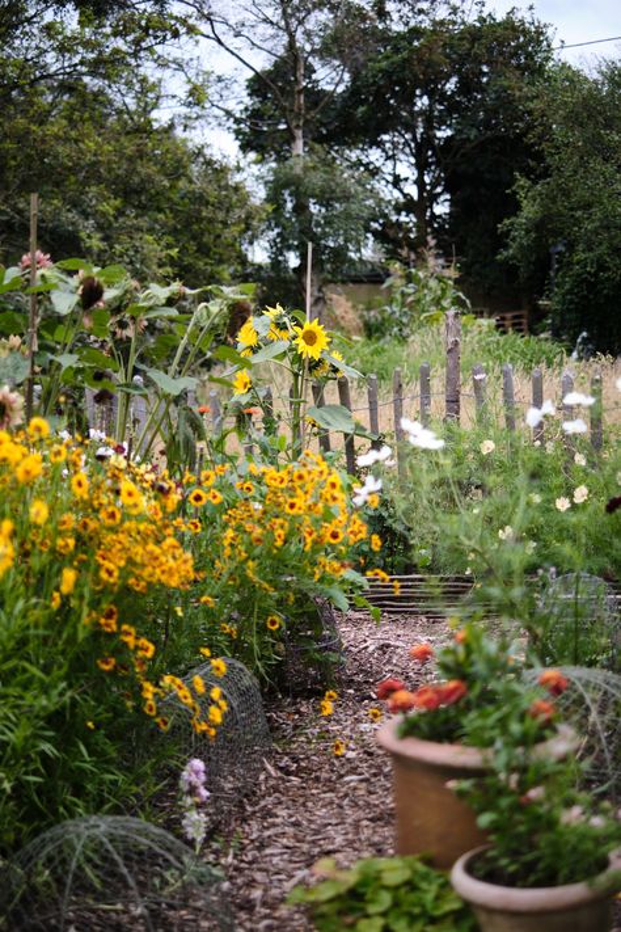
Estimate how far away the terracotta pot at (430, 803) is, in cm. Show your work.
Opposite edges: (390, 720), (448, 868)
Real size ~ 28.6 cm
Apparent size = sqrt((448 - 390)**2 + (868 - 720)**2) = 159 px
Focal length ~ 990 px
Depth = focal length * real size / apparent size = 990 * 28.6 / 159 = 178.1 cm
